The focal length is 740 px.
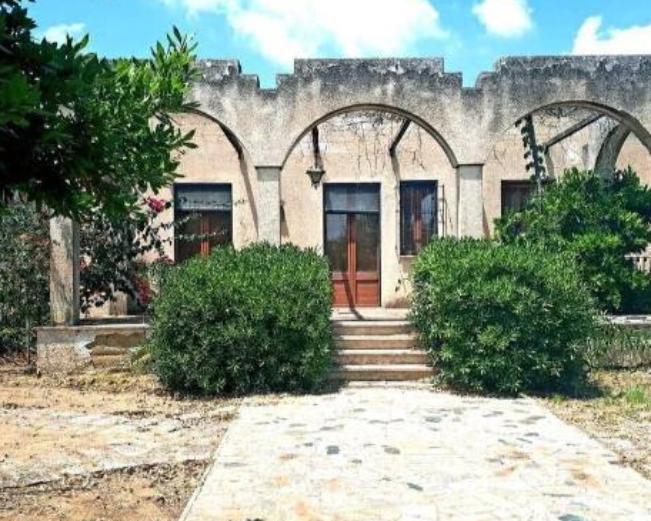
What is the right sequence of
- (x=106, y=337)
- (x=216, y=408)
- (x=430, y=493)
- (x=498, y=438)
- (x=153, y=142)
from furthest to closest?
(x=106, y=337) > (x=216, y=408) > (x=498, y=438) > (x=430, y=493) > (x=153, y=142)

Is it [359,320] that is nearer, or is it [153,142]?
[153,142]

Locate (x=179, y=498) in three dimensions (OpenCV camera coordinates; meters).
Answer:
(-0.95, 1.55, 4.83)

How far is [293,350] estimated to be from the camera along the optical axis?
8.19 meters

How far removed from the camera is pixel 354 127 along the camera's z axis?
14626mm

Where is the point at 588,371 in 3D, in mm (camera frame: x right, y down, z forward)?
(3289, 1390, 9110)

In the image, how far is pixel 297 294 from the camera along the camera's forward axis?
8172mm

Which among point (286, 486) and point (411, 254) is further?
point (411, 254)

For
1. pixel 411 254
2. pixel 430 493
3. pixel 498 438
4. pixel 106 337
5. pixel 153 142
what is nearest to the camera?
pixel 153 142

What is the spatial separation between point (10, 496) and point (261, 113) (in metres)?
6.52

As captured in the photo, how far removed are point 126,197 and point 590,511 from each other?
10.8 feet

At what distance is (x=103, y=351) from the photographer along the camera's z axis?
9936mm

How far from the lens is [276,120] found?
10.3 m

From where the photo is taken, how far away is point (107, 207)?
2.66m

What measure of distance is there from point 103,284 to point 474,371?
6.09 m

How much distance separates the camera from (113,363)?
989 cm

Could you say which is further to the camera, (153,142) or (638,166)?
(638,166)

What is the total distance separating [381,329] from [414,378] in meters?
1.01

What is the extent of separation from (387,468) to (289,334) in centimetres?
304

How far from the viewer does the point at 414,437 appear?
6.21m

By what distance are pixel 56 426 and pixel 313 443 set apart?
8.57 ft

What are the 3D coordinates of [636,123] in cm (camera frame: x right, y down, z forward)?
(434, -192, 1020)

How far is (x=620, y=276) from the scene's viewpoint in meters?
10.9
